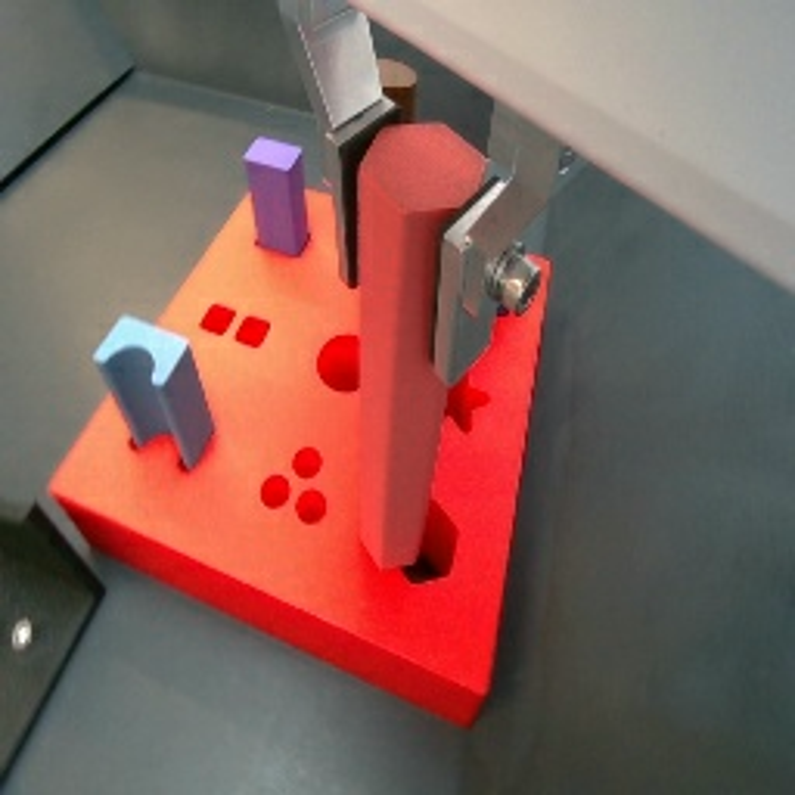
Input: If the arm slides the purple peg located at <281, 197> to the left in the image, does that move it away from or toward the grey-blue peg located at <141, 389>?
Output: toward
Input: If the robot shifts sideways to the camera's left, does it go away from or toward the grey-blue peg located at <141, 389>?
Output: toward
